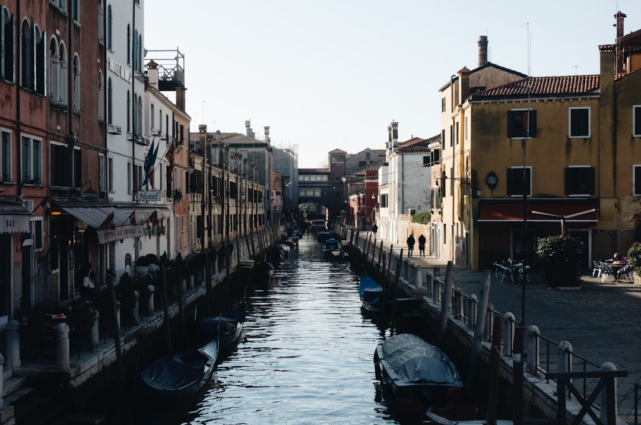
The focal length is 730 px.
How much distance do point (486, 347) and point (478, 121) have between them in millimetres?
19151

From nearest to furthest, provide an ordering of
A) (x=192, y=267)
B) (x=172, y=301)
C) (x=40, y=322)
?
1. (x=40, y=322)
2. (x=172, y=301)
3. (x=192, y=267)

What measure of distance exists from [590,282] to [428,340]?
9.13m

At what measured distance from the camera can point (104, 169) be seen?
26.8m

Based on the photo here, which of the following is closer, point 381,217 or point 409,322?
point 409,322

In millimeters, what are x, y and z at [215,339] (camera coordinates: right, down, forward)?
(-2863, 3459, 19797)

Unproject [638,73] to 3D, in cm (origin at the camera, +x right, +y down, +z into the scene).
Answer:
(1407, -615, 3219)

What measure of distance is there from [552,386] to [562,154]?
23.0 meters

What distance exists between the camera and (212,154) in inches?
2365

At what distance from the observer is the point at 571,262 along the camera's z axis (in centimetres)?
2619

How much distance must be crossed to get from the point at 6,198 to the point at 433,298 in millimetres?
14468

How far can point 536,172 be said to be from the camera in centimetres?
3344

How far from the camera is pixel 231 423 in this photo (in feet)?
50.3

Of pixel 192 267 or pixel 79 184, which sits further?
pixel 192 267

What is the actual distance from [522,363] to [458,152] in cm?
2654

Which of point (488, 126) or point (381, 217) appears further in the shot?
point (381, 217)

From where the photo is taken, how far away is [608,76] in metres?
32.3

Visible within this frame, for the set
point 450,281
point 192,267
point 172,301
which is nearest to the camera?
point 450,281

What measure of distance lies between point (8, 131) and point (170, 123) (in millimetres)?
23269

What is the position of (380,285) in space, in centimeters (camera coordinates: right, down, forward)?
(309, 377, 3778)

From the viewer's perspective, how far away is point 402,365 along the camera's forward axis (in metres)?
16.2

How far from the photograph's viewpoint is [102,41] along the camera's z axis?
2669 centimetres

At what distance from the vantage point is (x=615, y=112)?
32.5 meters
